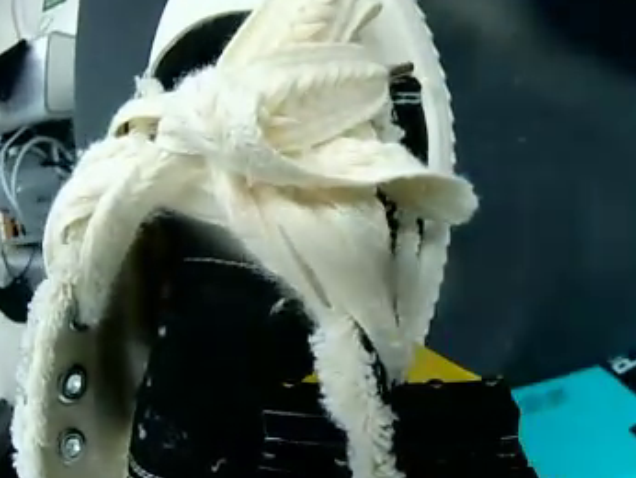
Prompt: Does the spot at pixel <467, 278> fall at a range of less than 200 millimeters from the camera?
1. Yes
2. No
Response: 2. No

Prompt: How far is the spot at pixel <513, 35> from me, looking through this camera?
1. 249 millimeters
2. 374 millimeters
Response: 1. 249 millimeters

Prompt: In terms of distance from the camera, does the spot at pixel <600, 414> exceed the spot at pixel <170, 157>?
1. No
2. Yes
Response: 2. Yes

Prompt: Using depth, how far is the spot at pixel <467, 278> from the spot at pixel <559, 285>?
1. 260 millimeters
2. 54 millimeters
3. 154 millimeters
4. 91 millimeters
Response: 4. 91 millimeters

